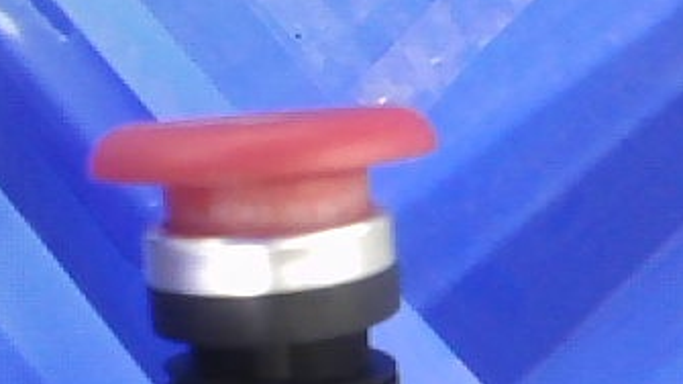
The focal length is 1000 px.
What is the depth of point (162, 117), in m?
0.199
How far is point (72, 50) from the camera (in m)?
0.209
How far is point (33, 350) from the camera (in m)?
0.175
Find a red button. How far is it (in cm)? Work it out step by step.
Location: (278, 174)
Endpoints: (261, 116), (269, 236)
Apparent size = √((269 - 261)² + (236 - 116)²) = 120 px
Real size ≈ 1.3 cm
Distance from the camera = focal length · real size / apparent size = 1000 · 1.3 / 120 = 10.8 cm
